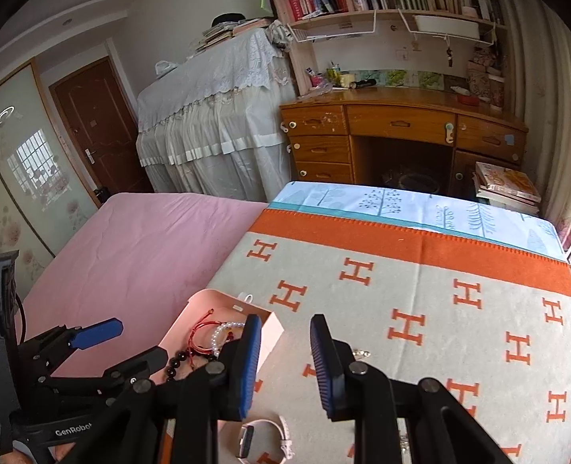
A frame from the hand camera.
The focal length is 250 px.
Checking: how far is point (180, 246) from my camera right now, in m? 0.753 meters
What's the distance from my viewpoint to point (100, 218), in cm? 130.9 centimeters
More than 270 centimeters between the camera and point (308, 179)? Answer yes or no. no
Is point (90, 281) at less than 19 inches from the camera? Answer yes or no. no
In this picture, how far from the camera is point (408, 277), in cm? 31.5 centimeters
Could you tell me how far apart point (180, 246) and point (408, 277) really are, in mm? 685 millimeters
